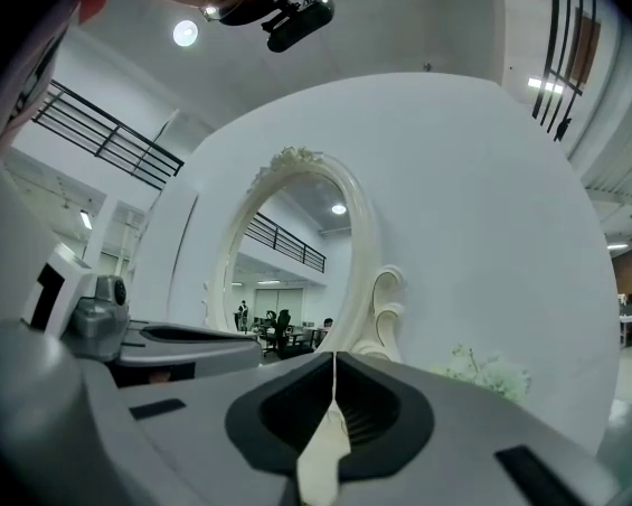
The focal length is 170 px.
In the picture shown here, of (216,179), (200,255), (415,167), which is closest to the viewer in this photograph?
(415,167)

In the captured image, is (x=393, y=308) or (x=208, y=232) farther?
(x=208, y=232)

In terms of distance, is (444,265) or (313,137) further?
(313,137)

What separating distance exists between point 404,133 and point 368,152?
0.107m

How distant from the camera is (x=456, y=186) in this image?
0.233m

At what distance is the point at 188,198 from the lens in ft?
3.130

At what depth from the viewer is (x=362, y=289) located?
0.226 metres

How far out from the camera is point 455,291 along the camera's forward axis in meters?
0.185

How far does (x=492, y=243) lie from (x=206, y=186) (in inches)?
44.89

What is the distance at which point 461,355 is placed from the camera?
151 millimetres

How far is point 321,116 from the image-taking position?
0.496 m

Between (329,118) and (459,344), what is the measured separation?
0.659m

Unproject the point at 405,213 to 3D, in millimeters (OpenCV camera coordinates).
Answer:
(149, -69, 257)

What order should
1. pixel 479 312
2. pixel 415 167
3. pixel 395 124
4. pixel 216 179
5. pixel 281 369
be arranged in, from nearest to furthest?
1. pixel 281 369
2. pixel 479 312
3. pixel 415 167
4. pixel 395 124
5. pixel 216 179

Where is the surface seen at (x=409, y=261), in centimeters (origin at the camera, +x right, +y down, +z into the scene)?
(13.8, 1.1, 22.6)

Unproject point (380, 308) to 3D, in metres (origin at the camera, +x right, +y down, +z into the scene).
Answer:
(0.086, 0.074, 0.208)

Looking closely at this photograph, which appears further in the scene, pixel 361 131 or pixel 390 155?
pixel 361 131

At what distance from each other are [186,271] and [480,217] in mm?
943

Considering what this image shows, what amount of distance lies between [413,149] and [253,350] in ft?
1.414

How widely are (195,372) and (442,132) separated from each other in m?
0.538

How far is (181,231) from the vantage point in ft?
2.692

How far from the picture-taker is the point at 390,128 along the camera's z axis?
1.144 feet

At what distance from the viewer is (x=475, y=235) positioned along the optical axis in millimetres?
195
